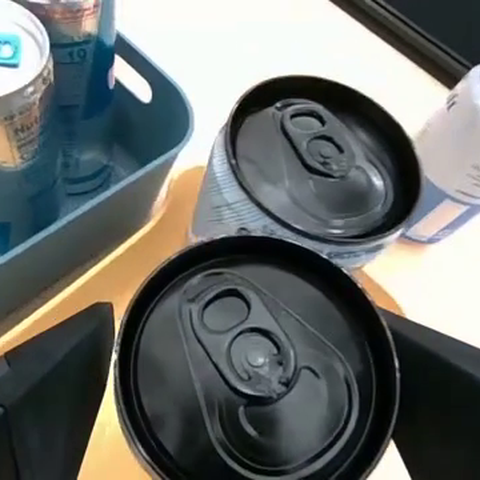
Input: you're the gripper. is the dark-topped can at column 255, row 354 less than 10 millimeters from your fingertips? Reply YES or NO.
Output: NO
